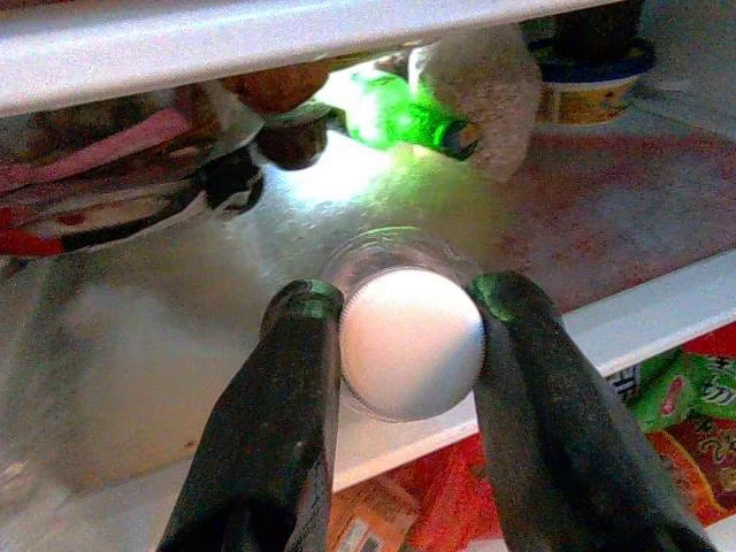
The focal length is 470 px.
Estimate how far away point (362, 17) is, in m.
0.081
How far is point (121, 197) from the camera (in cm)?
31.5
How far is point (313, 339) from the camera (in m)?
0.076
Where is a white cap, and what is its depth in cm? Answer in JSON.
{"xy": [412, 338], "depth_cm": 8.7}
